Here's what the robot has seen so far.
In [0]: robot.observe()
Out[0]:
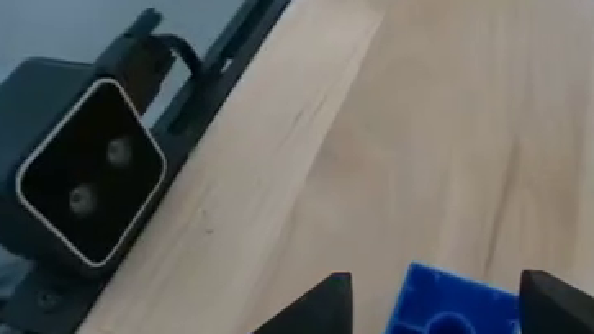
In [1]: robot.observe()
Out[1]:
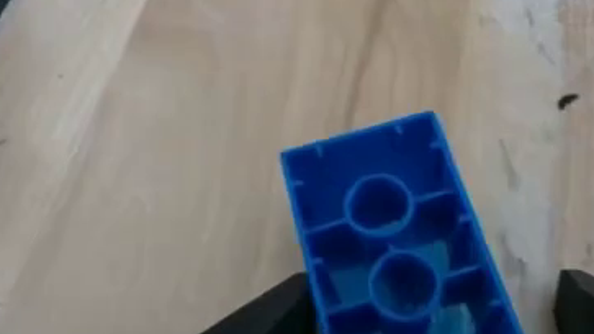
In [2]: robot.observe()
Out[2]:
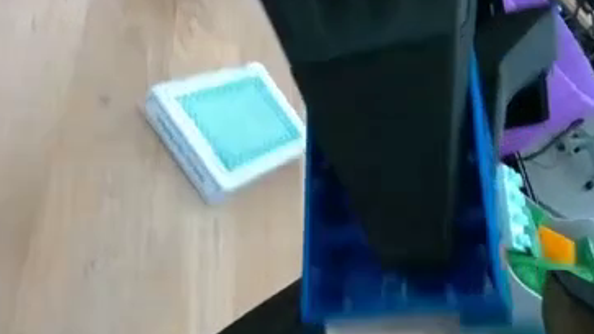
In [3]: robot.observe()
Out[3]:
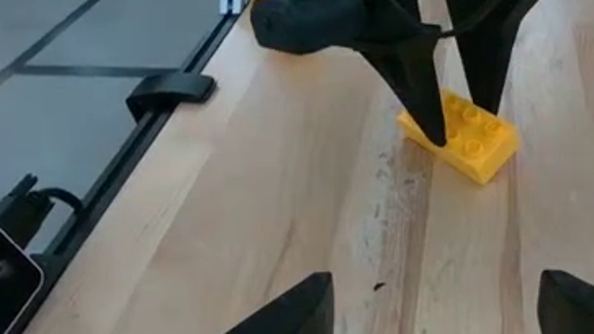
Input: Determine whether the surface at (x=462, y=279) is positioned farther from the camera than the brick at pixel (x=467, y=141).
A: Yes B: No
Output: B: No
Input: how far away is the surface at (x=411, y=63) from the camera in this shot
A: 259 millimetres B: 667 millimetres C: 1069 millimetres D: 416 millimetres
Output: A: 259 millimetres
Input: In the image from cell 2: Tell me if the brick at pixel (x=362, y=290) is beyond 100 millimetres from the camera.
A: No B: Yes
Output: A: No
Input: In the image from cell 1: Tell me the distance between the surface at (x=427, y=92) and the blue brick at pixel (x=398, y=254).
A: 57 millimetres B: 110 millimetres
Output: A: 57 millimetres
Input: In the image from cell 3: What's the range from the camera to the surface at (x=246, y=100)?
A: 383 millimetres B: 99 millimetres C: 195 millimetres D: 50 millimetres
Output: A: 383 millimetres
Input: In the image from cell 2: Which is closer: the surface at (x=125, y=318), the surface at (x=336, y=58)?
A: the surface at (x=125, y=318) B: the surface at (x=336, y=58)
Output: B: the surface at (x=336, y=58)
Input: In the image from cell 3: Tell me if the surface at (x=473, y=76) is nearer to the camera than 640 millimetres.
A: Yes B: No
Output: A: Yes
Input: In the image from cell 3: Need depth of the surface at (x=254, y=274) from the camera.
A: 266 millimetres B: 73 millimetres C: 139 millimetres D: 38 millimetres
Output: A: 266 millimetres
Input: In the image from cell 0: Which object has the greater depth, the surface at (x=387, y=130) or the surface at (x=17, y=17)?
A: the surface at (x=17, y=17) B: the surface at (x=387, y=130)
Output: A: the surface at (x=17, y=17)
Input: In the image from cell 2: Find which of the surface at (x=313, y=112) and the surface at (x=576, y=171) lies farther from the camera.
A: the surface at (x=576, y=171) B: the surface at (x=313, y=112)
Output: A: the surface at (x=576, y=171)
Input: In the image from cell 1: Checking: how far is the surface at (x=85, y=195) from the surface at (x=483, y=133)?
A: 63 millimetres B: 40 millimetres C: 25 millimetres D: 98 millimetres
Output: D: 98 millimetres
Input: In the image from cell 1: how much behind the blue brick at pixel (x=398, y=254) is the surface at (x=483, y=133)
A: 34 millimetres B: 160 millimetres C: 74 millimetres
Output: A: 34 millimetres
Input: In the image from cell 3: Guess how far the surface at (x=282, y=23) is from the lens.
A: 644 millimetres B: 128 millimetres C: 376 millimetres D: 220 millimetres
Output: D: 220 millimetres
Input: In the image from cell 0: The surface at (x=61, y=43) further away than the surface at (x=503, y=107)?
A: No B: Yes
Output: B: Yes
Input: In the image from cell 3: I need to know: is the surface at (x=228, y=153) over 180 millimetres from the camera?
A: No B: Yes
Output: B: Yes
